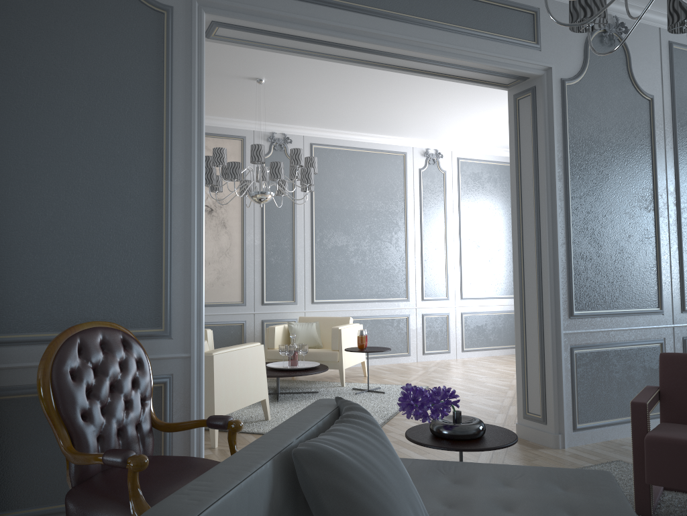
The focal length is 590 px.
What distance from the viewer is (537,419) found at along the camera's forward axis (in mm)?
3529

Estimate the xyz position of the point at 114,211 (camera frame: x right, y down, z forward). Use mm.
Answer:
(-947, -150, 2459)

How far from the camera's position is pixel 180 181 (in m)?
2.58

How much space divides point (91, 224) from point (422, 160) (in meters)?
5.55

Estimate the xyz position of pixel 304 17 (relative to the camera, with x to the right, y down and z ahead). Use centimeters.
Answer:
(-19, -111, 287)

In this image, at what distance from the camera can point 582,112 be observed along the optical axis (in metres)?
3.66

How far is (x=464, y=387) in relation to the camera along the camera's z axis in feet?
18.0

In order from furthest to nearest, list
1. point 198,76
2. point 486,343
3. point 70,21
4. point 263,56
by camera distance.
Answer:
point 486,343 > point 263,56 > point 198,76 > point 70,21

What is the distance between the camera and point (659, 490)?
263 centimetres

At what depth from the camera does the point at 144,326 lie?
8.15 feet

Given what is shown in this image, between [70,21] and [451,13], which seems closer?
[70,21]

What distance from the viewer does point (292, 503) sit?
3.49ft

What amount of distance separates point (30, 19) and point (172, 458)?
1.80 meters

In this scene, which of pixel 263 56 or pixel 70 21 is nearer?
pixel 70 21

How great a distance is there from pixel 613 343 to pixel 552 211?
916 mm

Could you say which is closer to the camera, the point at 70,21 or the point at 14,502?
the point at 14,502

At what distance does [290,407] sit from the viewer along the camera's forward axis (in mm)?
4616

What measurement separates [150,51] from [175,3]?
10.0 inches

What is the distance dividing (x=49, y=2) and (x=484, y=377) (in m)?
5.01

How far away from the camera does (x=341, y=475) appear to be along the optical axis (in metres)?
1.02

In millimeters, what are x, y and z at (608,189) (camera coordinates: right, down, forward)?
(1656, -364, 3713)

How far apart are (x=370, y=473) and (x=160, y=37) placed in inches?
85.6

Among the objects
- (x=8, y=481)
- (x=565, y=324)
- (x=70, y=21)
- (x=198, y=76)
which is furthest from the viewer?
(x=565, y=324)
